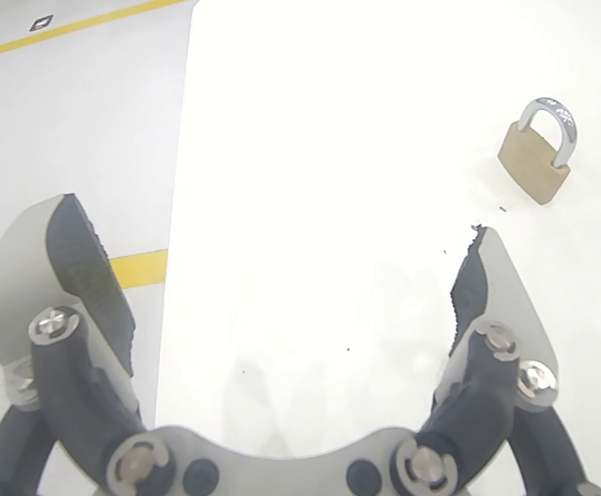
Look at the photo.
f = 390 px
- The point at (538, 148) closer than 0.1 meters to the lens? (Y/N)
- N.
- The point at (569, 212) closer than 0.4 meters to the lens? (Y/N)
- Y.
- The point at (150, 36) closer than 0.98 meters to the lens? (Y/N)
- N.
